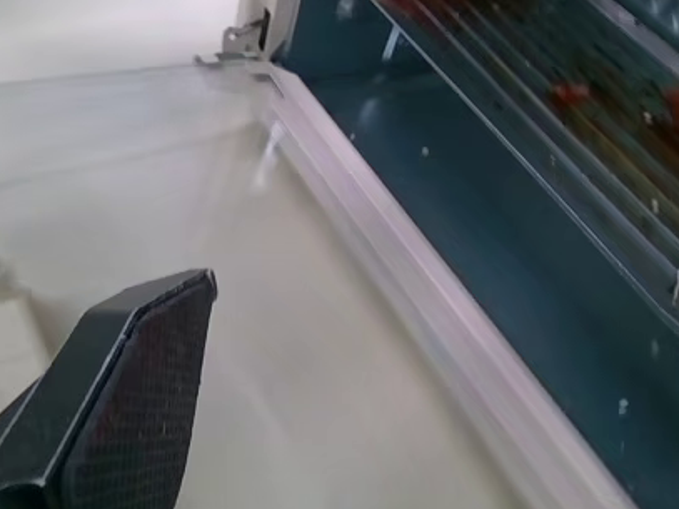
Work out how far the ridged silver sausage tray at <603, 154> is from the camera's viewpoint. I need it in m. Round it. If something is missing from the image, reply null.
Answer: 0.28
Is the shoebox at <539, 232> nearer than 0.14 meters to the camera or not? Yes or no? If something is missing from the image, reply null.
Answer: null
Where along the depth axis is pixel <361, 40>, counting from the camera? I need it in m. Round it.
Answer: 0.32
